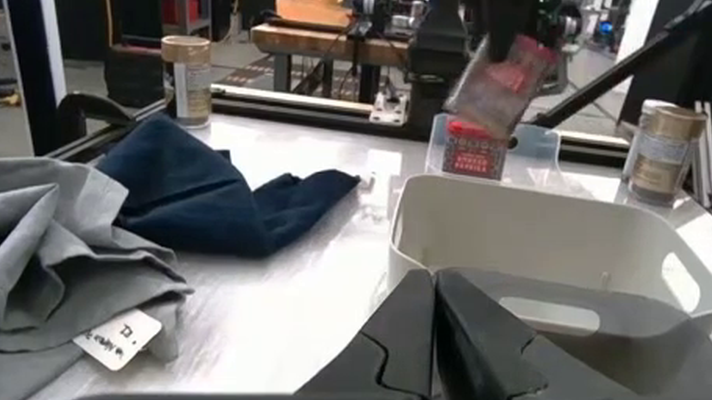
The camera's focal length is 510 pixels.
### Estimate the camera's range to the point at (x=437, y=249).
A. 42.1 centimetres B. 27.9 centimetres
A. 42.1 centimetres

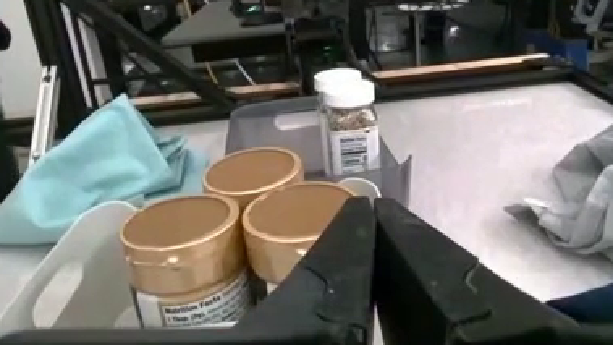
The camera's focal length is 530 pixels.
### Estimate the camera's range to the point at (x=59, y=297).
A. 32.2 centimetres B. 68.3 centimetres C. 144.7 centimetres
A. 32.2 centimetres

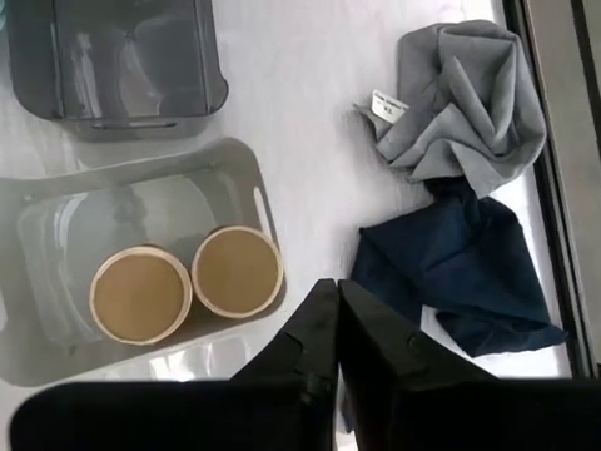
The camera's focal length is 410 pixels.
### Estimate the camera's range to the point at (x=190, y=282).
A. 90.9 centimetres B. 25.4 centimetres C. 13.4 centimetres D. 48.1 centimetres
B. 25.4 centimetres

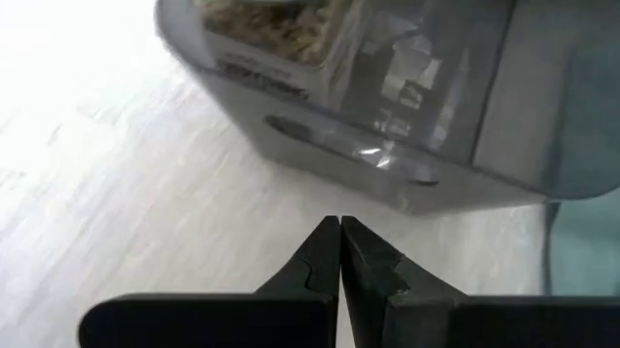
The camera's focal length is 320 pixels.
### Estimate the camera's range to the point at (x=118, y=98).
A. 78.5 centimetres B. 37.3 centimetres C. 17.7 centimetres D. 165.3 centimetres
C. 17.7 centimetres

